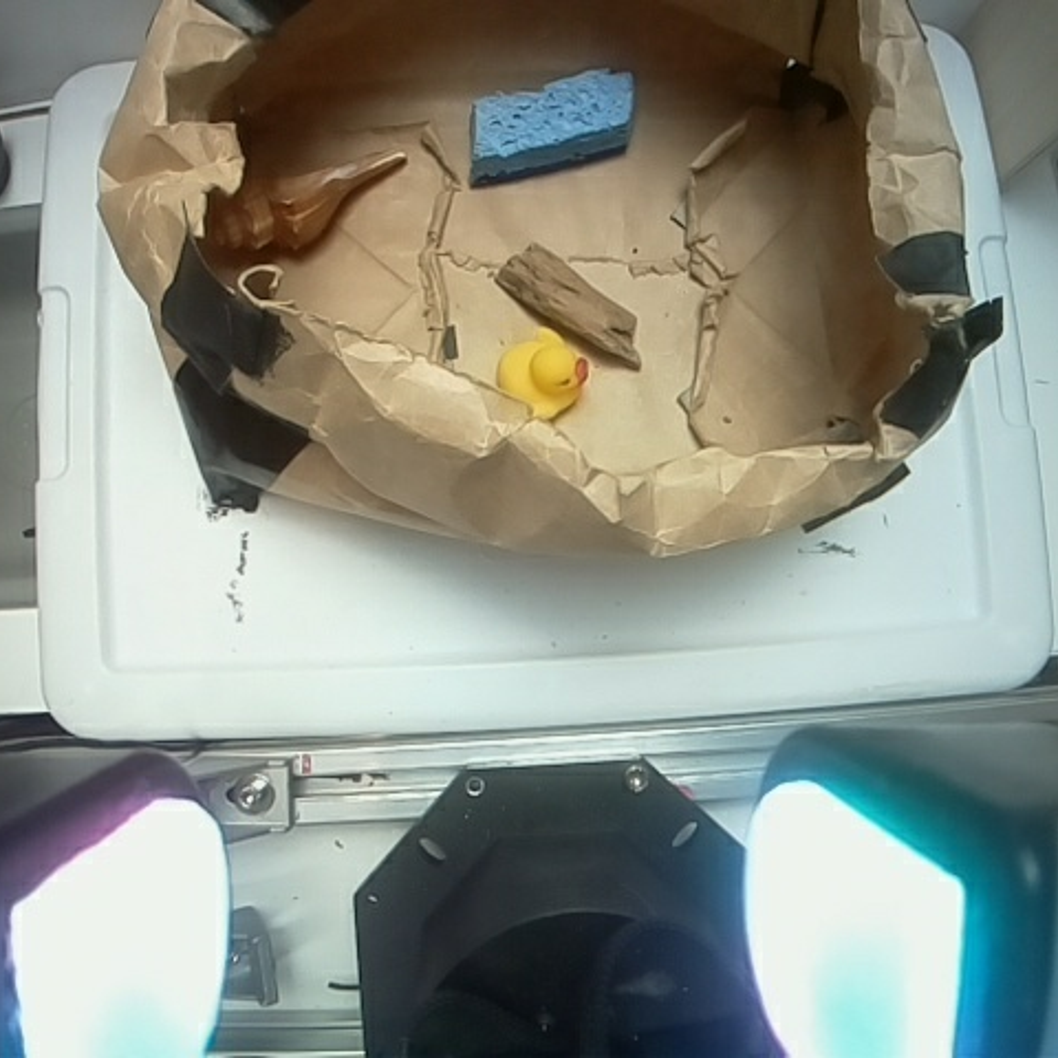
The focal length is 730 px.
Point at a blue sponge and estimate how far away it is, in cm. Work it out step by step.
Position in the image: (554, 126)
Edge pixels: (472, 145), (633, 105)
Apparent span = sqrt((633 - 472)^2 + (145 - 105)^2) = 166 px
Actual span: about 6.6 cm
Distance from the camera = focal length * actual span / apparent span = 730 * 6.6 / 166 = 29.0 cm
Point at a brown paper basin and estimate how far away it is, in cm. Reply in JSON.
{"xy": [455, 441], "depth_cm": 18.4}
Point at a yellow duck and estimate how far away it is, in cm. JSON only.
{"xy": [545, 375], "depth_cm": 27.5}
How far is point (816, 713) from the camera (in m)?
0.281
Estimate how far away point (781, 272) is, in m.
0.295
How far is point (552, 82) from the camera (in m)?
0.284
